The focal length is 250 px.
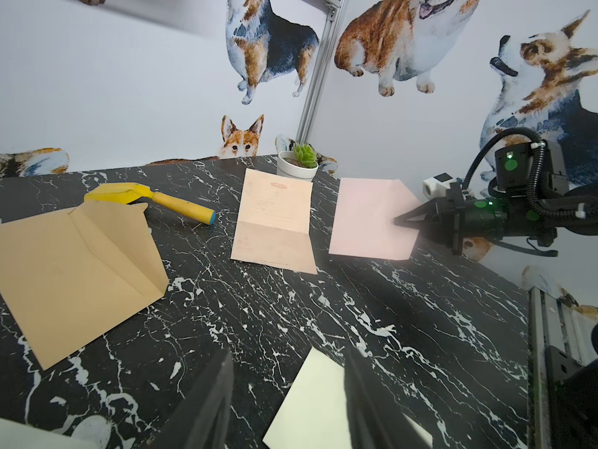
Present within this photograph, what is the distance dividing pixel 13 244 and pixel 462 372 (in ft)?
1.894

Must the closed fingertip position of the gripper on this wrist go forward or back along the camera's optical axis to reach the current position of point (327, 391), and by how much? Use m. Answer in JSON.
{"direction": "forward", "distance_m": 0.169}

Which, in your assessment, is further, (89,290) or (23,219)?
(23,219)

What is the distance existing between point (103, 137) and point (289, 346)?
49.7 centimetres

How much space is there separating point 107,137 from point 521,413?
0.756 meters

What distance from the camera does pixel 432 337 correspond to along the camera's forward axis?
37.2cm

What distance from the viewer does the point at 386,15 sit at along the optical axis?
25.90 inches

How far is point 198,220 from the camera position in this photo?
0.405 m

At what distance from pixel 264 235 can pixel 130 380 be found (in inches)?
10.42

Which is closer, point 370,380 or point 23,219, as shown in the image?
point 370,380

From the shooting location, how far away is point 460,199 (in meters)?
0.376

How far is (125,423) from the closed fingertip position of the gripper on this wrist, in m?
0.197

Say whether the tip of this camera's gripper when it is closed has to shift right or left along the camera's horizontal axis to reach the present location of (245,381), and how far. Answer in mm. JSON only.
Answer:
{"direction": "left", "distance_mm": 50}

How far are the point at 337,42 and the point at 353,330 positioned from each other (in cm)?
77.3

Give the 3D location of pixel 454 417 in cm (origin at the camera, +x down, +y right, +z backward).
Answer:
(19.9, 17.2, -28.9)

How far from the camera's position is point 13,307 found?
0.235 metres

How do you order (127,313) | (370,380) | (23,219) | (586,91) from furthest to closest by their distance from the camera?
(586,91), (23,219), (127,313), (370,380)

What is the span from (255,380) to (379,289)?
0.248 metres

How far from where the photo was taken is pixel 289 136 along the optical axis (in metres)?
0.846

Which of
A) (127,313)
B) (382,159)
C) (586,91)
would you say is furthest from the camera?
(382,159)

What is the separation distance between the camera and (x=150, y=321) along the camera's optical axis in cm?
26.6

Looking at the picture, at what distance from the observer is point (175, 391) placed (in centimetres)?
22.5

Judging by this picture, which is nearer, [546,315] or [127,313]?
[127,313]

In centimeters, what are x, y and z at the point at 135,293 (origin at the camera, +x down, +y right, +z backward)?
(7.3, -18.8, -28.3)

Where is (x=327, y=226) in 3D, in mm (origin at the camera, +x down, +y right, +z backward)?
(3, 58, -535)

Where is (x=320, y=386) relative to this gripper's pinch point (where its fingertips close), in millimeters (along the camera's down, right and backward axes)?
(110, 25, -171)

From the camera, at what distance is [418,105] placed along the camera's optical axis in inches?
26.06
